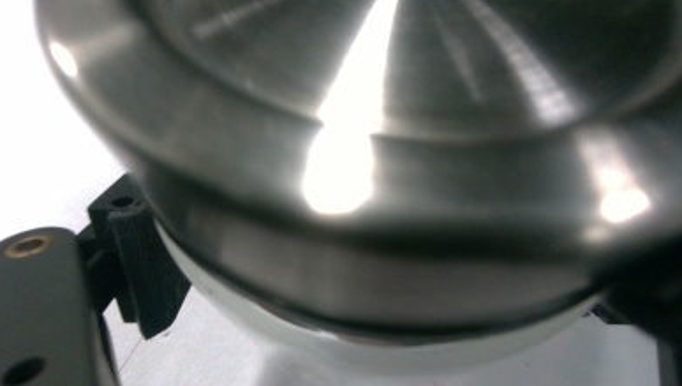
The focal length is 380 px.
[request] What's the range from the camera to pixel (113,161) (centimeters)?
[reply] It's roughly 19.5 centimeters from the lens.
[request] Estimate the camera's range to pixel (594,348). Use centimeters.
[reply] About 16.3 centimeters from the camera.
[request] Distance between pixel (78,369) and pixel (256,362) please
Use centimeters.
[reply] roughly 11.3 centimeters
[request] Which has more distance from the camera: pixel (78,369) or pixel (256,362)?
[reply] pixel (256,362)
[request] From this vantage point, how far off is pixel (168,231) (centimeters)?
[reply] Roughly 8.4 centimeters.
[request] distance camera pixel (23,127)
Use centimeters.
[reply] 20.3 centimeters.
